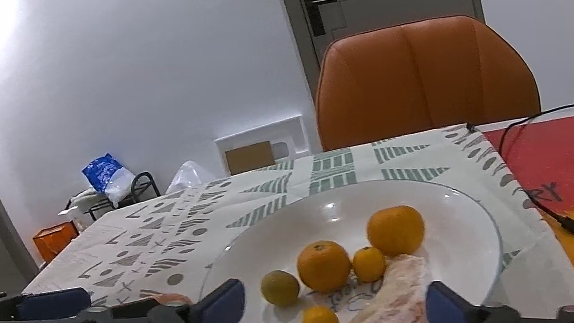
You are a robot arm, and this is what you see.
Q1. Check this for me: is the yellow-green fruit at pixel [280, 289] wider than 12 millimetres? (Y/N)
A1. Y

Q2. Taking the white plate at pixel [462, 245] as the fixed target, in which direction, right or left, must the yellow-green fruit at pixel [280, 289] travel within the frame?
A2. right

